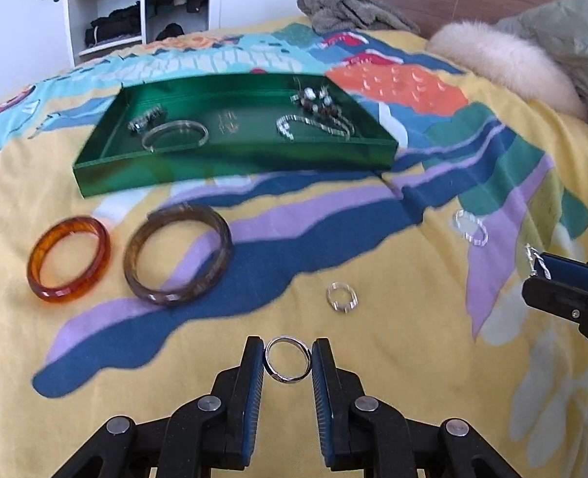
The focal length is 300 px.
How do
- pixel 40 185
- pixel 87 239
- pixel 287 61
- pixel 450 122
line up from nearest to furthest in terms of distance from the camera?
pixel 87 239 < pixel 40 185 < pixel 450 122 < pixel 287 61

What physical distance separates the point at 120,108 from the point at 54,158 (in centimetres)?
11.0

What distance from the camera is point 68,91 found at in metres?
0.432

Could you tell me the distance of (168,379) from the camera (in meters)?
0.132

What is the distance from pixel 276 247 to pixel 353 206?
0.259 ft

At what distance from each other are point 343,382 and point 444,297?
13.3 centimetres

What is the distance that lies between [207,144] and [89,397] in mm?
197

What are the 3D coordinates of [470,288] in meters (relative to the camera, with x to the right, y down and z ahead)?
(0.131, 0.034, 0.192)

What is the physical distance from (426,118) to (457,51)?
23.2 centimetres

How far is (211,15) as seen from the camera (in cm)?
110.0

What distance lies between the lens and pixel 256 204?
0.230m

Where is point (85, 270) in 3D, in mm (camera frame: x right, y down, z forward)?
(-138, 18, 164)

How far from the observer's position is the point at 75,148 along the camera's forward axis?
26.8 cm

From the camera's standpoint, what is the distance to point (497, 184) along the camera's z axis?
0.284 meters

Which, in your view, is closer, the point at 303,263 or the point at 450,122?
the point at 303,263

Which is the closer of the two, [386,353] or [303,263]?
[386,353]

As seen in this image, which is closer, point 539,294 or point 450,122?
point 539,294

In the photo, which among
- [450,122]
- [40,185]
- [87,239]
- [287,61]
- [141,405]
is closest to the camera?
[141,405]

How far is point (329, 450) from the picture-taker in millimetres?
61

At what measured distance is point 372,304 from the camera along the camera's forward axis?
0.181 metres

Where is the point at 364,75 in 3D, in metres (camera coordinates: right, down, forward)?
(0.127, -0.299, 0.477)

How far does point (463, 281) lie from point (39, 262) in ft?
1.059

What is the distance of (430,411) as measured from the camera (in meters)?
0.130
